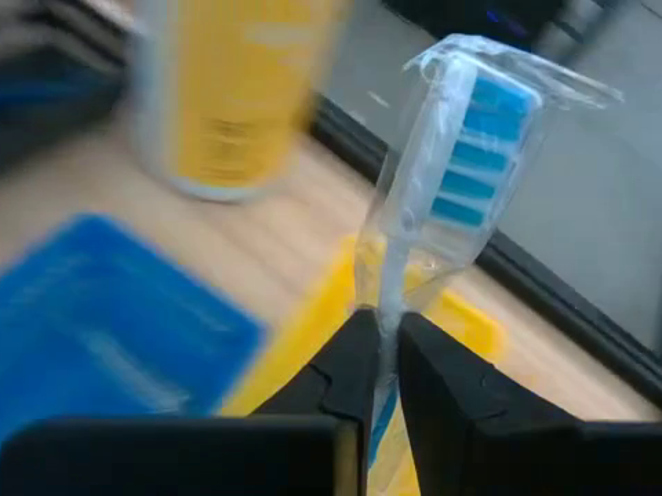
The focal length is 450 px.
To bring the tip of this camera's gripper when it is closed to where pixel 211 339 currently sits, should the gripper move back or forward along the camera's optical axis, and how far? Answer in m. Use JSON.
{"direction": "forward", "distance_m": 0.138}

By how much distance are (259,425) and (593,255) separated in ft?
6.898

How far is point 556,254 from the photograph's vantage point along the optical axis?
1751 millimetres

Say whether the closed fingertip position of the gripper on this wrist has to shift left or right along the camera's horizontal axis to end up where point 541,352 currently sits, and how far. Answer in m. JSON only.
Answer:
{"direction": "right", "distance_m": 0.153}

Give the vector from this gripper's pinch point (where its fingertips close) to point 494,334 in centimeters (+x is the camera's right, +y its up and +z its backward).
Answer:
(8.6, -3.4, -16.5)

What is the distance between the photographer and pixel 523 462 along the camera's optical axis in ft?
0.150

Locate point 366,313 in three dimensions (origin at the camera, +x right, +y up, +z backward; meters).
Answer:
(0.008, -0.015, -0.102)

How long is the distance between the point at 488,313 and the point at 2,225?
33.9 cm

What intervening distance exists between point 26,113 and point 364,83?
5.603ft

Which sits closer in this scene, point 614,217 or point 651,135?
point 614,217

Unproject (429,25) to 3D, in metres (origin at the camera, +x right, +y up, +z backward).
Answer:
(0.507, 1.140, -2.263)

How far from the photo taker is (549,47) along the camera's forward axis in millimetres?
2343

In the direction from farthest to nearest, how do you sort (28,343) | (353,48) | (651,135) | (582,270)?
(651,135)
(353,48)
(582,270)
(28,343)

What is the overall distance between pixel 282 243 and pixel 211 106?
0.364ft

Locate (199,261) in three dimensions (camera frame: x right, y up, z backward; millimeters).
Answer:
(-87, -9, -301)

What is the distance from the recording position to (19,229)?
27.6 centimetres

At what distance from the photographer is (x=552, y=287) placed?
1.205 ft

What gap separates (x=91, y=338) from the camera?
252mm

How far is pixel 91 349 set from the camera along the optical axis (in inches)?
9.82

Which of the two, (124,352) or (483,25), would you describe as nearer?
(124,352)

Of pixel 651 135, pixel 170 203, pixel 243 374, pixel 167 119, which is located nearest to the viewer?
pixel 243 374

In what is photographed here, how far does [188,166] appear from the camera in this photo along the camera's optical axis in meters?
0.296

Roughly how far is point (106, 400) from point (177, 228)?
118mm

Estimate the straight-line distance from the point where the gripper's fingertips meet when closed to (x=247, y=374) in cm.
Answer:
12.6

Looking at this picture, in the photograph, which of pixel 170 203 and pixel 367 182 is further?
pixel 367 182

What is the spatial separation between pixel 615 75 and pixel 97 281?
3427 mm

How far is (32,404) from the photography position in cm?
22.9
